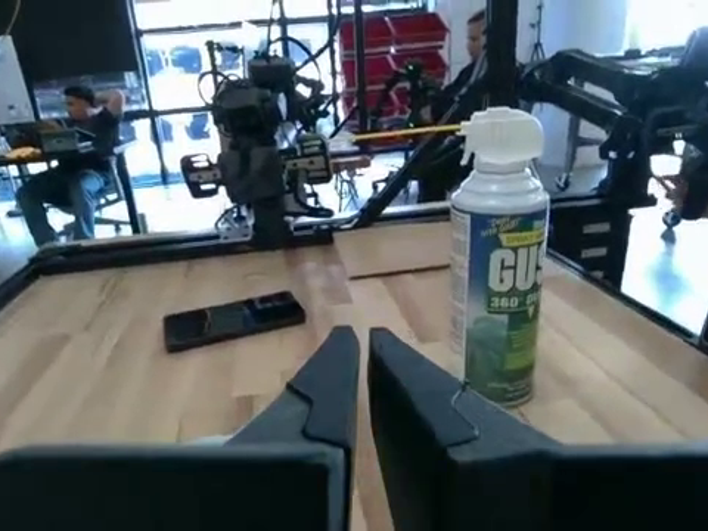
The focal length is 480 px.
Query: 20 cm: is the surface at (558, 363) farther than that from the camera? Write 1 for yes and 0 for no.
Result: 1
Query: Which is farther from the spot the photo was taken from, the surface at (12, 329) or the surface at (143, 424)?
Result: The more distant is the surface at (12, 329).
Query: How far do you reckon the surface at (491, 273) is from the surface at (558, 363)? Report lengths in centimetres.
Result: Roughly 14.3 cm in a straight line.
Query: The surface at (143, 424) is how far from the surface at (344, 273)? Report lengths in centimetres.
Result: I'd say 30.1 cm.
Query: Assess if the surface at (667, 83) is at a larger distance from the camera than the surface at (617, 418). Write 1 for yes and 0 for no.
Result: 1
Query: In this image, which is closer: the surface at (491, 273) or the surface at (344, 273)?
Result: Looks like the surface at (491, 273).
Query: I'd like to know the distance between the surface at (12, 329) and the surface at (617, 418). Report lengths in centimetres.
Result: Approximately 59.9 cm.
